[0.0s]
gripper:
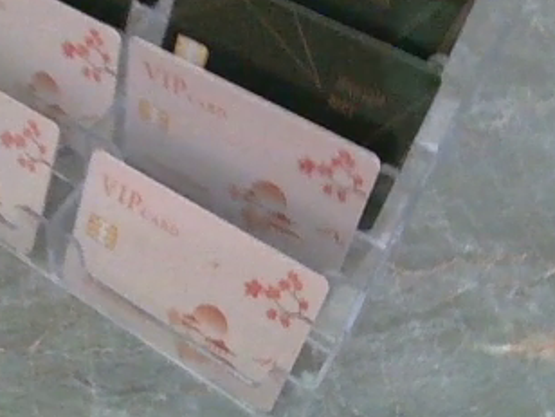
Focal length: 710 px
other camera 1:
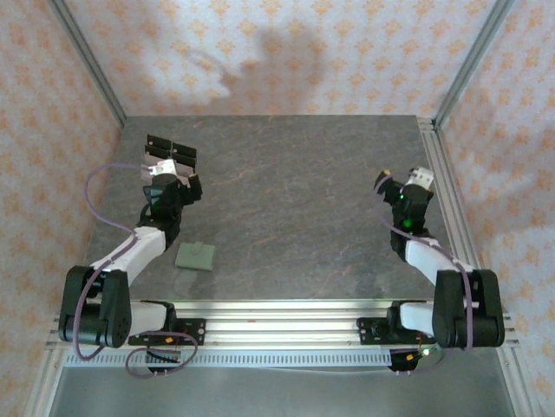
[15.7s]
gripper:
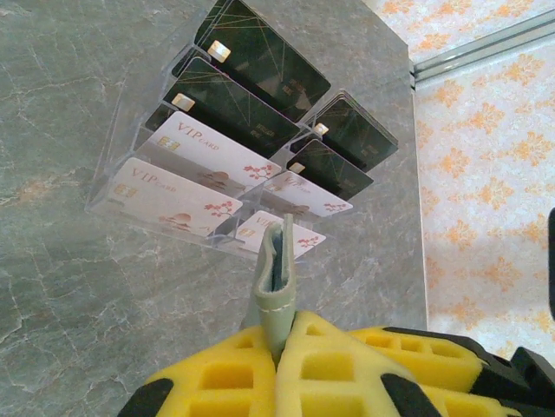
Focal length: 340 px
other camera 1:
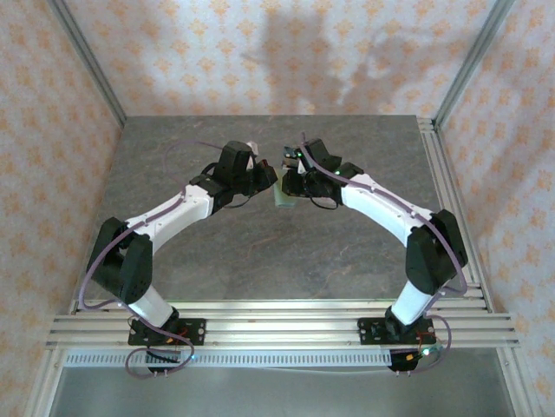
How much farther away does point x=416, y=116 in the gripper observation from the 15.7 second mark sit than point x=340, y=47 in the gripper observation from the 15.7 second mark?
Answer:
27.0 cm.
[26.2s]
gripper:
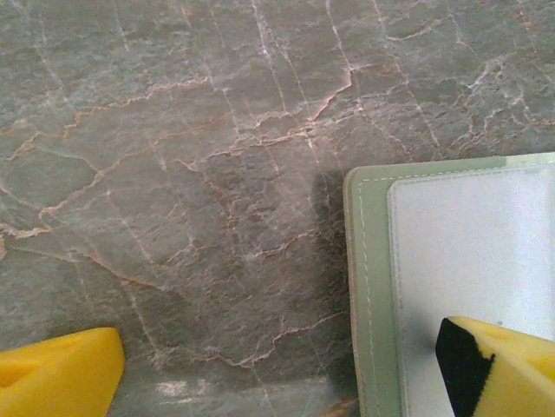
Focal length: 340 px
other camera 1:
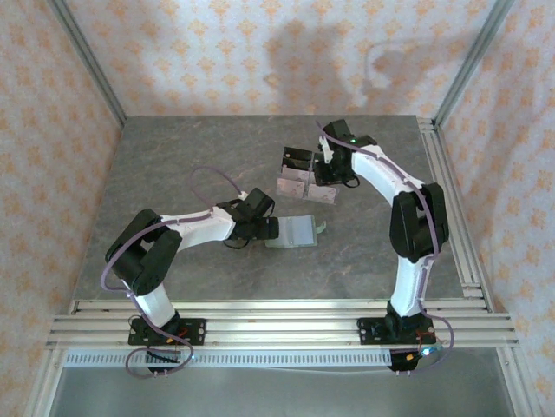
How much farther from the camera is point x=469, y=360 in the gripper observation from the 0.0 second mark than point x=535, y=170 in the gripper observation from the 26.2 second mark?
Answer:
14.8 cm.
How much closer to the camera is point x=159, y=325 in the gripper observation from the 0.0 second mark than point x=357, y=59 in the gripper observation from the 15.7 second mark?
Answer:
24.4 cm.
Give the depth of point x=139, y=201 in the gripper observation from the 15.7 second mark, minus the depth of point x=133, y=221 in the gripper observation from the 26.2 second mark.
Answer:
12.5 cm.
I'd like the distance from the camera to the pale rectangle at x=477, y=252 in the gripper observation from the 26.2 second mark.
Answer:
10.2 cm.
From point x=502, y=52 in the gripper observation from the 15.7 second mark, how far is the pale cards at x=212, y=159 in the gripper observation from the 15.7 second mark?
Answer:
64.8 cm.
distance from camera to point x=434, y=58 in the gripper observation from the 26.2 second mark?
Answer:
10.4 cm.
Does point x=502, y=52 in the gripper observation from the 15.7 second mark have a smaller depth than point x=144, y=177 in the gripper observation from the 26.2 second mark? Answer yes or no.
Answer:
No.
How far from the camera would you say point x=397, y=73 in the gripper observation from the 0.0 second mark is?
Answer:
19.6 cm.
